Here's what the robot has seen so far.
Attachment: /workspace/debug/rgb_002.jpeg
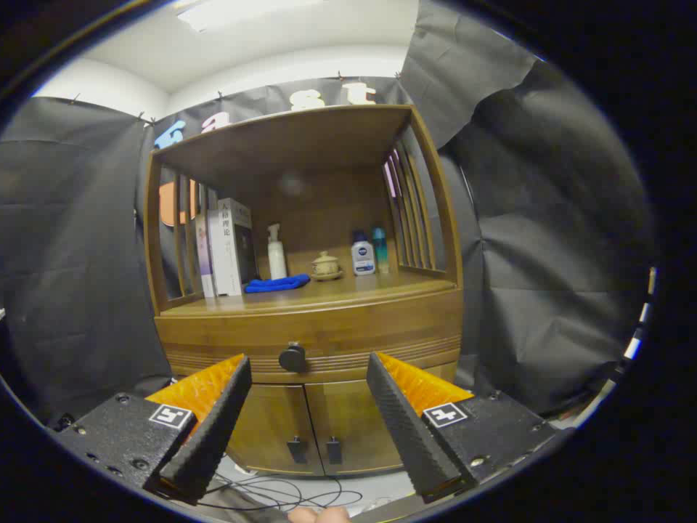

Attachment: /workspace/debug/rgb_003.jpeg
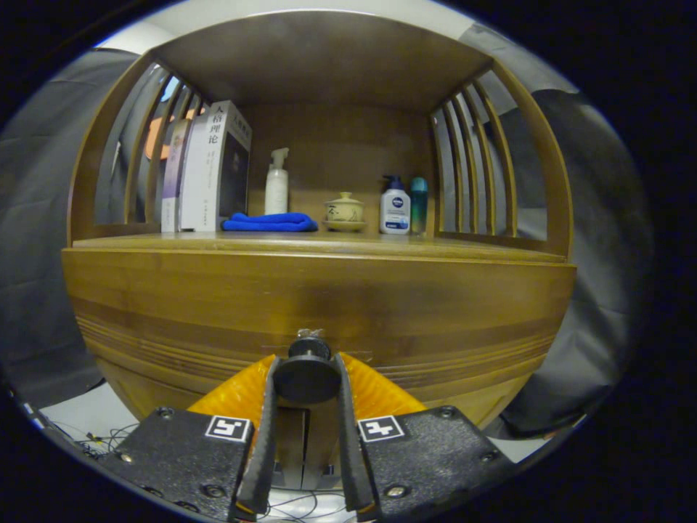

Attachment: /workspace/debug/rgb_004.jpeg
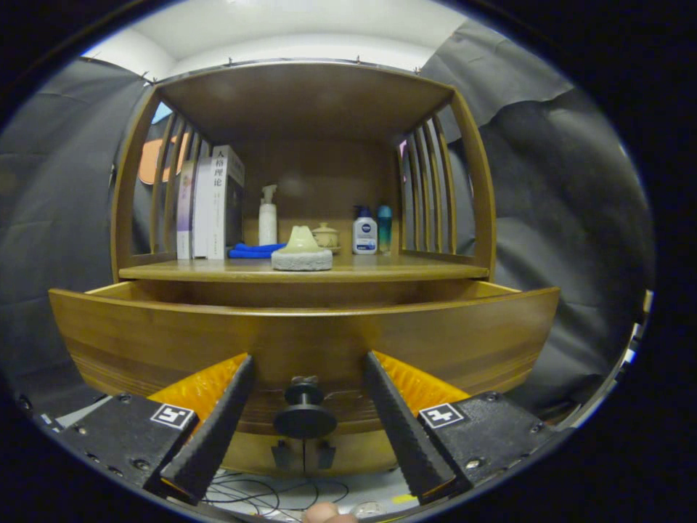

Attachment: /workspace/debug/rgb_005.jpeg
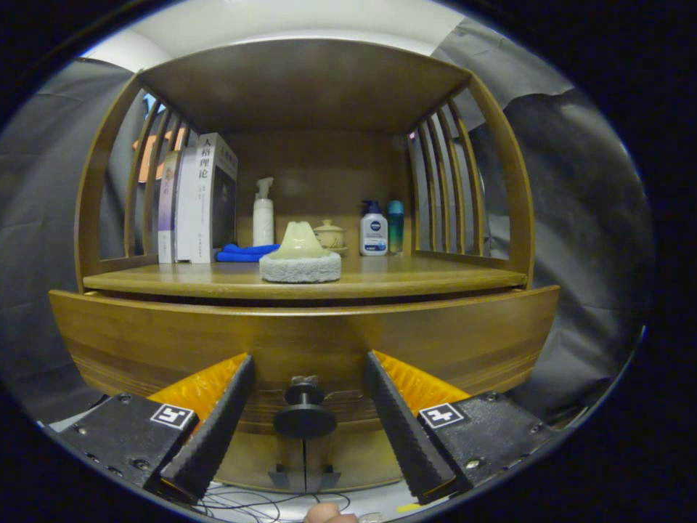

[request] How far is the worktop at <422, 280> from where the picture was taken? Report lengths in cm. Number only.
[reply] 20.4
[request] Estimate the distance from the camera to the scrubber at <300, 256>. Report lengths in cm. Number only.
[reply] 18.3
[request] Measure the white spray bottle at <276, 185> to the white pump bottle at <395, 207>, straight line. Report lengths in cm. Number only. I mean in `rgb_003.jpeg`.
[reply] 23.5
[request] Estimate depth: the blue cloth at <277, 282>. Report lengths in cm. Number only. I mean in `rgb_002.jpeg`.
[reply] 52.9
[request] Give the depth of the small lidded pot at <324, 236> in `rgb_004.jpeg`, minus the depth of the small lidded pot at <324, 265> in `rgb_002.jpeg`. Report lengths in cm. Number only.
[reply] -9.0
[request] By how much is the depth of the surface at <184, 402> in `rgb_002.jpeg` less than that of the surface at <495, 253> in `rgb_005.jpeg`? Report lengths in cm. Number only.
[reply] 72.9
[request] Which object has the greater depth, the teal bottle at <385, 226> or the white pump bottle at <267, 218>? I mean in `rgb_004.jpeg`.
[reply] teal bottle
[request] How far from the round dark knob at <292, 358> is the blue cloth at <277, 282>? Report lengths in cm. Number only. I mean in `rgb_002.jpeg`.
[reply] 27.1
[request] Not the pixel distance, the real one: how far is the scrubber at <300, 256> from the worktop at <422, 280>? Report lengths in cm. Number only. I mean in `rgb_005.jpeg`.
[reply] 11.0
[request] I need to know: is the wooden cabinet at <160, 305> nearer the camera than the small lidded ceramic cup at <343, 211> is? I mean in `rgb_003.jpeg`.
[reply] Yes.
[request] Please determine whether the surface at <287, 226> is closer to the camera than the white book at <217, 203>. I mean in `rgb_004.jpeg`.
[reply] No.
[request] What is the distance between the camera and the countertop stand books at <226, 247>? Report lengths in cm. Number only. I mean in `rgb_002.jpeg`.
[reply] 49.7
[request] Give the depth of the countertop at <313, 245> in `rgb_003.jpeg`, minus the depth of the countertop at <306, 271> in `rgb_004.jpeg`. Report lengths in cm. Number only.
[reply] -11.6
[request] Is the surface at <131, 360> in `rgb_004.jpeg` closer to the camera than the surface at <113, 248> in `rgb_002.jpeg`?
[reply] Yes.
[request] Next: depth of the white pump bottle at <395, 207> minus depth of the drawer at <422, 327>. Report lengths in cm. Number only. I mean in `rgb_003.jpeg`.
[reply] 30.3
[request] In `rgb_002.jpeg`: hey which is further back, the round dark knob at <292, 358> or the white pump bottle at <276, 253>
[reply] white pump bottle
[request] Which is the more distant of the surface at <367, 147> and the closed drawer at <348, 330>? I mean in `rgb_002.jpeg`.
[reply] surface at <367, 147>
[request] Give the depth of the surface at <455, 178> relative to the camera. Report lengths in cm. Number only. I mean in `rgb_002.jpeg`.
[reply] 92.1
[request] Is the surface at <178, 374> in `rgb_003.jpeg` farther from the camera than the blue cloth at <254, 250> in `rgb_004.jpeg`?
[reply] No.
